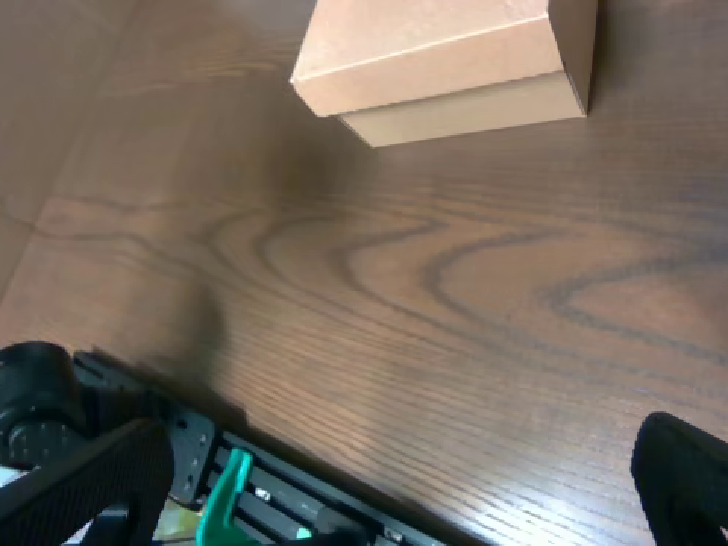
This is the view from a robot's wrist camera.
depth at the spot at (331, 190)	46.8 centimetres.
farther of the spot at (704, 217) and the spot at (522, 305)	The spot at (522, 305).
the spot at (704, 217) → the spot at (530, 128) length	13.8 centimetres.
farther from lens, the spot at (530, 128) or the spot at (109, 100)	The spot at (109, 100).
